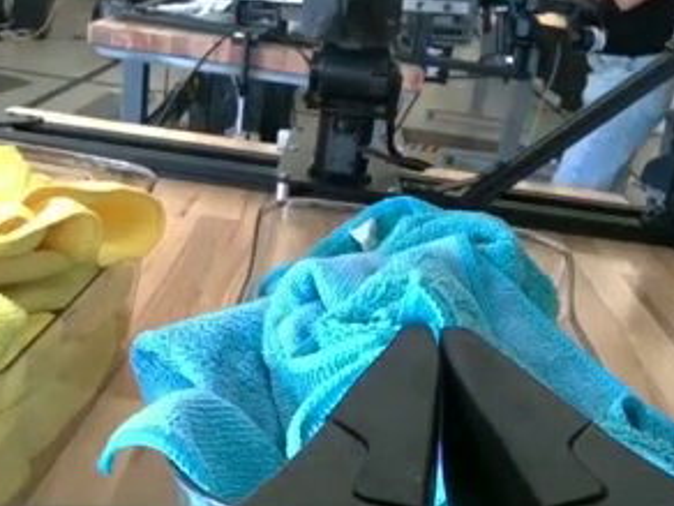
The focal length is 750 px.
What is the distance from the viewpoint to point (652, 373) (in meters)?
0.503

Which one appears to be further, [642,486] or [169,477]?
[169,477]

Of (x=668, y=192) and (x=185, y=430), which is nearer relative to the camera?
(x=185, y=430)

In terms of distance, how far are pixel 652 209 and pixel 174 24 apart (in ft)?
2.759

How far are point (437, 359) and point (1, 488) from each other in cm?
28.7

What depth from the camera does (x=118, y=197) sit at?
1.172 ft

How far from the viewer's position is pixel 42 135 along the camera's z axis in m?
0.768

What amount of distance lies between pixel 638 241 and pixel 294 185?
364mm

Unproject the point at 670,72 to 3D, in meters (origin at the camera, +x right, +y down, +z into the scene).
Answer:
(0.321, -0.173, 0.696)

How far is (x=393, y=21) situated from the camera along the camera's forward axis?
53.7cm

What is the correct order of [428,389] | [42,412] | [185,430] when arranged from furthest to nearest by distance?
[42,412]
[185,430]
[428,389]

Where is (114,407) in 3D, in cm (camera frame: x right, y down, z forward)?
(-11.4, 8.0, 39.4)

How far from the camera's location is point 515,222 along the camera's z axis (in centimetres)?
76.6

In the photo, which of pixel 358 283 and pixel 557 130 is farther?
pixel 557 130

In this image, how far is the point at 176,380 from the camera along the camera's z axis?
0.882 ft

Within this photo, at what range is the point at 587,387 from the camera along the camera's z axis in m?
0.274

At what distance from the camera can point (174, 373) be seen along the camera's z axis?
269 mm

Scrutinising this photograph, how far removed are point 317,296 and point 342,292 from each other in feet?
0.041

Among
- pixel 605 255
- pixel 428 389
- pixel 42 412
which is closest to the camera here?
pixel 428 389

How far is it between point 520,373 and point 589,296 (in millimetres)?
562

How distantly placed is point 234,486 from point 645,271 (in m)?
0.575

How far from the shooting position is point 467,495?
8.4 cm

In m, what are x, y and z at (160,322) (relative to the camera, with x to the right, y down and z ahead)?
(-0.111, 0.044, 0.481)
